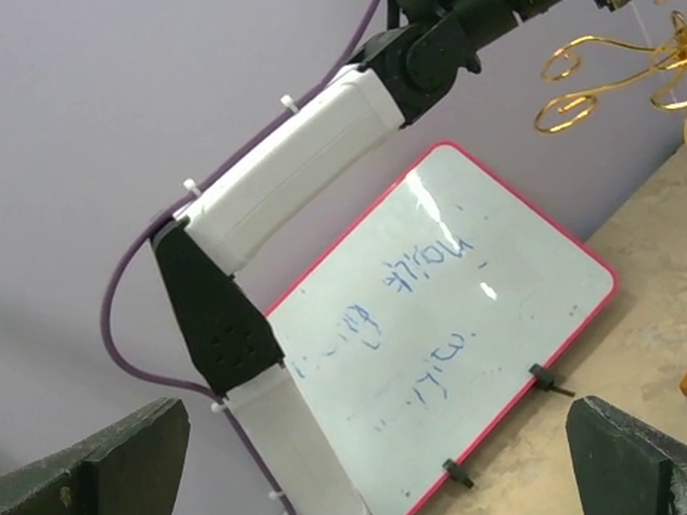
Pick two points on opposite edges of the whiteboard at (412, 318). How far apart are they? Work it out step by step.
Physical size ≈ 29.2 cm
Edge pixels: (334, 246), (508, 408)
Size in the image = √((508 - 334)² + (408 - 246)²) = 238 px
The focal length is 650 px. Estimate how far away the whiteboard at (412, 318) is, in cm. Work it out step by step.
Depth = focal length · physical size / size in the image = 650 · 29.2 / 238 = 79.7 cm
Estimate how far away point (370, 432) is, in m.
0.764
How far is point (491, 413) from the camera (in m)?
0.758
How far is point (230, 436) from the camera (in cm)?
87.1
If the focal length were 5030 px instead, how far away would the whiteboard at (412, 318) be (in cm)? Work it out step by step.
Depth = focal length · physical size / size in the image = 5030 · 29.2 / 238 = 617.1 cm
